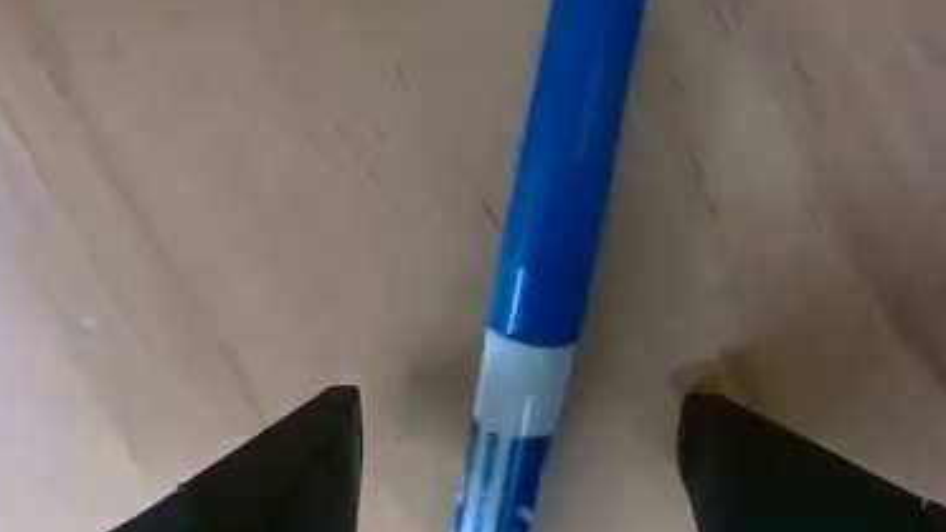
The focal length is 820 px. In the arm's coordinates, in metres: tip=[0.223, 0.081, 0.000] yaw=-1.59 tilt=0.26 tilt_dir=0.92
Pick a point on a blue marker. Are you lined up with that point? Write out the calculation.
Blue marker: pixel (544, 285)
Spot straight below the gripper: (544, 435)
Gap right in the picture ≈ 0.001 m
Gap up in the picture ≈ 0.023 m
Picture right, in the arm's axes = (cos(yaw), sin(yaw)) = (cos(-1.59), sin(-1.59)) = (-0.019, -1.000)
Picture up, in the arm's axes = (-sin(yaw), cos(yaw)) = (1.000, -0.019)
Move = gap right × picture right + gap up × picture up = 0.001 × (-0.019, -1.000) + 0.023 × (1.000, -0.019) = (0.023, -0.001) m
Goal = tip + move = (0.223, 0.081) + (0.023, -0.001) = (0.246, 0.080) m
Length of the move = √(0.023² + (-0.001)²) = 0.023 m
Lined up (within 0.02 m)? 0.023 ≥ 0.02, so no
